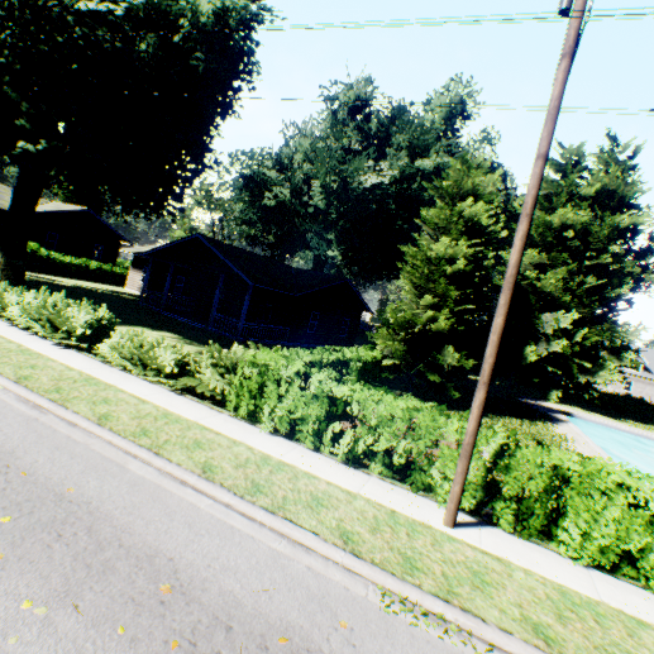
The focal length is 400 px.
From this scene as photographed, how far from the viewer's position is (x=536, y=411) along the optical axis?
27.1 metres

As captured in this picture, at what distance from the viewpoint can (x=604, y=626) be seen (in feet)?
19.6

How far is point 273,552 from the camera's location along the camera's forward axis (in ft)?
18.9

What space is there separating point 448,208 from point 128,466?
1711 centimetres

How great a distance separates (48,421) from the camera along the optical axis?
7675 millimetres

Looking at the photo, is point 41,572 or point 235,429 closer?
point 41,572

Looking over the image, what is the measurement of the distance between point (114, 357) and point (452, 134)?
36662mm

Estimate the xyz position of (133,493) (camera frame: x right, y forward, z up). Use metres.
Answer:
(-2.91, 6.17, -2.48)

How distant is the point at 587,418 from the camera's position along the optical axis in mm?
32085

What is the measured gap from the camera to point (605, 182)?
35618 millimetres

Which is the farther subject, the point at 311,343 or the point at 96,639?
the point at 311,343

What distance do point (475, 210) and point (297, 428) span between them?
1465 centimetres

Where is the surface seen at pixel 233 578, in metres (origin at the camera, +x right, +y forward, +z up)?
(-1.13, 5.04, -2.99)

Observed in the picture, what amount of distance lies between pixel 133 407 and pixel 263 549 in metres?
5.05

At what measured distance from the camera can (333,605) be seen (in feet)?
16.7

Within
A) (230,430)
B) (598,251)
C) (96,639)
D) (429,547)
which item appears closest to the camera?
(96,639)

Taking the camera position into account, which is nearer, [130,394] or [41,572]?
[41,572]

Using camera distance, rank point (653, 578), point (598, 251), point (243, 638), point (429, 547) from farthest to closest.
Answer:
point (598, 251)
point (653, 578)
point (429, 547)
point (243, 638)

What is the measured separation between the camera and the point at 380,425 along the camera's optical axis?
29.7 feet

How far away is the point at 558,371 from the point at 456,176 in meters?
24.3

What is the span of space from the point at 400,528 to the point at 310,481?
5.94 ft

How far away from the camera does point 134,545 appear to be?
511 cm

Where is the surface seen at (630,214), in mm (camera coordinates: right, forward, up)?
(26988, 36293, 10169)
